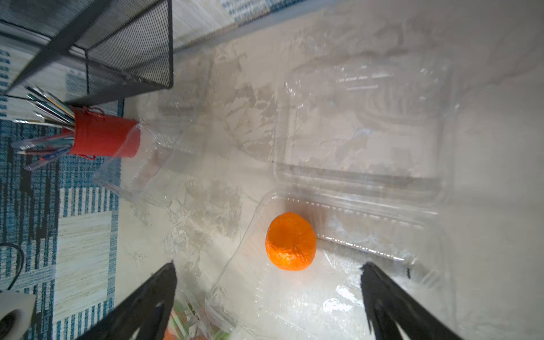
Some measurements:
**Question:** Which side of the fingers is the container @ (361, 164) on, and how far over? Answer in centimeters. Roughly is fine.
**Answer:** 10 centimeters to the right

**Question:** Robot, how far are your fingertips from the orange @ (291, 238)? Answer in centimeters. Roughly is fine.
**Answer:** 11 centimeters

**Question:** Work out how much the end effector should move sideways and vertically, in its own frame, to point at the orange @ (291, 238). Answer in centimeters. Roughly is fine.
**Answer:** 2 centimeters to the right, 7 centimeters down

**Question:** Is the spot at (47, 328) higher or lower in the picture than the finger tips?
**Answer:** lower

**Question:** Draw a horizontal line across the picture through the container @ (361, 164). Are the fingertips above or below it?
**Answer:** below

